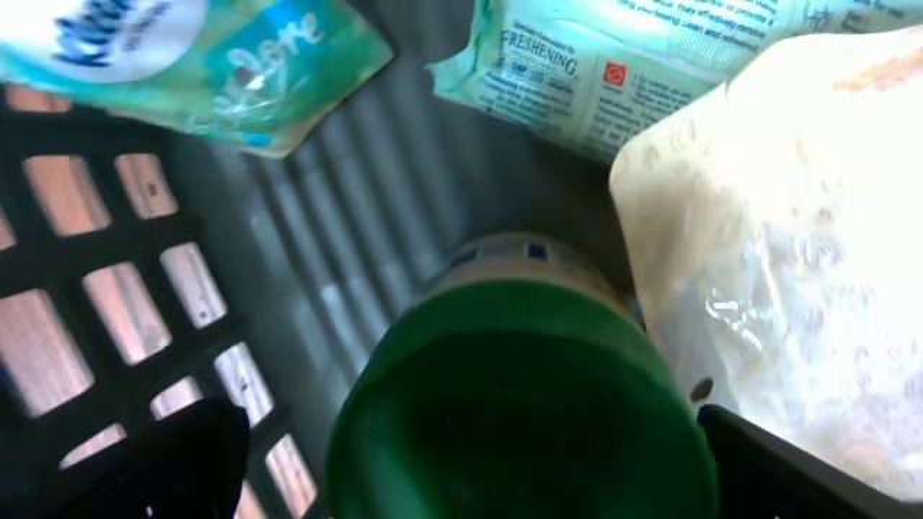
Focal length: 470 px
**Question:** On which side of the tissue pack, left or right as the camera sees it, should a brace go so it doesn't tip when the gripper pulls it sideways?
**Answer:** Right

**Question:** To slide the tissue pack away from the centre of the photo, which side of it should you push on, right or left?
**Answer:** Right

